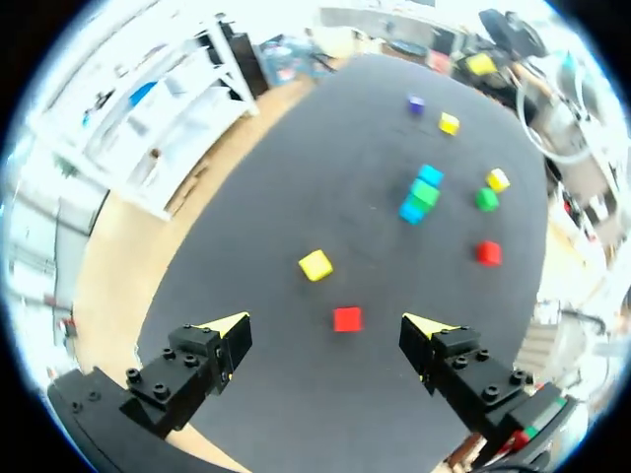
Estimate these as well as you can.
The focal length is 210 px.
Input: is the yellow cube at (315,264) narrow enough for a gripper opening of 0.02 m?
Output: Nope.
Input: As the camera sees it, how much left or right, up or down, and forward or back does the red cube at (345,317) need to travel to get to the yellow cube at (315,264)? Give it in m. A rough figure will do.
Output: 0.04 m to the left, 0.07 m up, 0.03 m forward.
